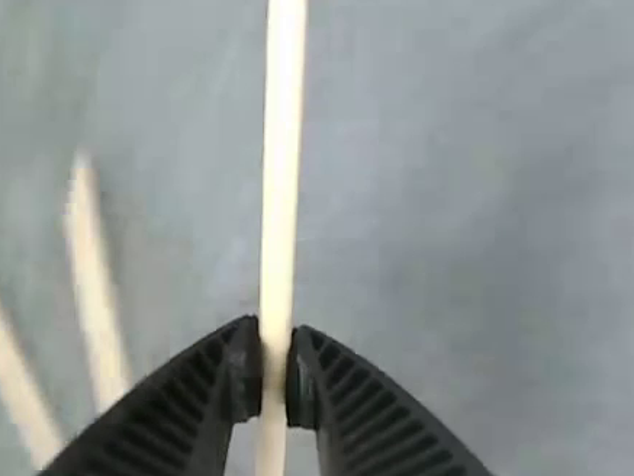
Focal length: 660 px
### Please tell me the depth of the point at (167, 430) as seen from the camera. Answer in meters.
0.097 meters

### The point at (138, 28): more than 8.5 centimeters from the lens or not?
Yep

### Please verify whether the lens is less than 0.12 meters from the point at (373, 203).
Nope

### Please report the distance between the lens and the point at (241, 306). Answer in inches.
9.1 inches

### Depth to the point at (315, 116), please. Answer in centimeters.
23.0 centimeters

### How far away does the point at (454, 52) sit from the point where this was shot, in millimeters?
241 millimeters

